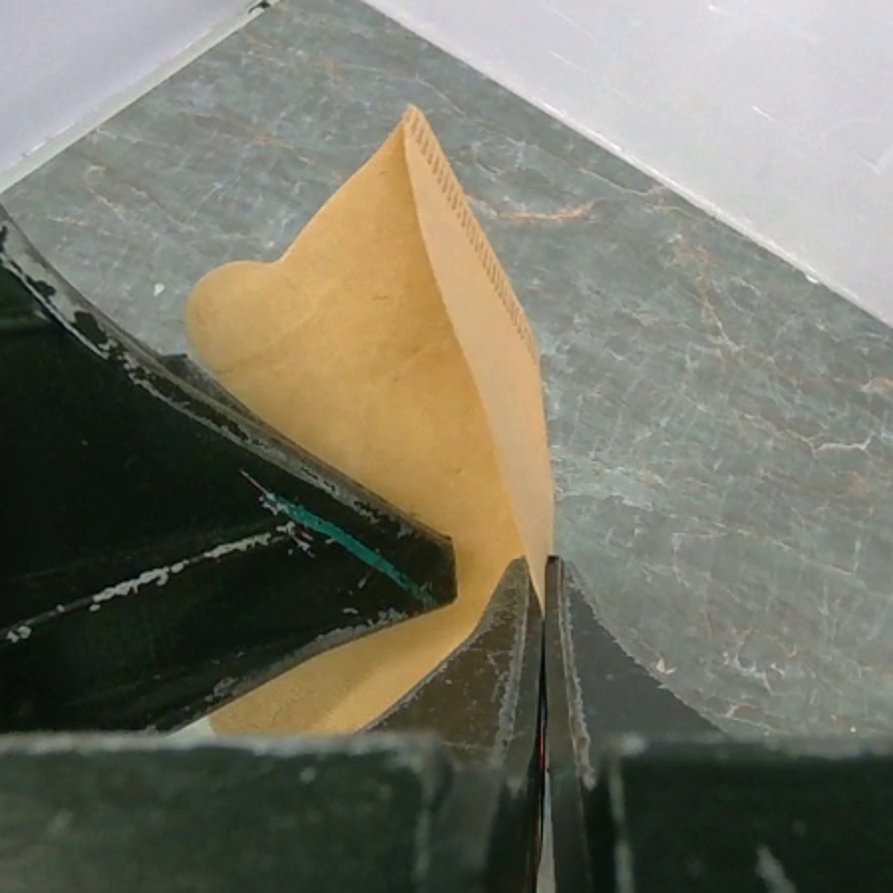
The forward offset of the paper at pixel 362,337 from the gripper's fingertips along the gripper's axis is 2.6 cm.
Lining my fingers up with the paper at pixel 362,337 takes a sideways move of 2.9 cm left.
